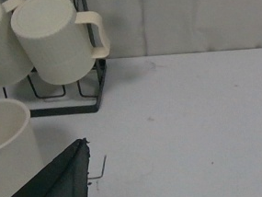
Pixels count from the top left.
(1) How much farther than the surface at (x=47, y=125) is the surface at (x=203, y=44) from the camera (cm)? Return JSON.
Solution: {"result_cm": 9.0}
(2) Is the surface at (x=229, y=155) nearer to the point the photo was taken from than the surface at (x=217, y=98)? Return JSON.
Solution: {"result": true}
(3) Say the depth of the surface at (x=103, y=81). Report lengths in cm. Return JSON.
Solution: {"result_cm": 60.2}
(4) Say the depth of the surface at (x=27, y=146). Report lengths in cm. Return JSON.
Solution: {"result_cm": 40.8}
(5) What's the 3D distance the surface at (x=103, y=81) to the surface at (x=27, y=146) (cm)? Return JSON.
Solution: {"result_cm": 21.8}
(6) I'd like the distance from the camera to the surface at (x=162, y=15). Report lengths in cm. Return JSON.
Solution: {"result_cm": 58.0}
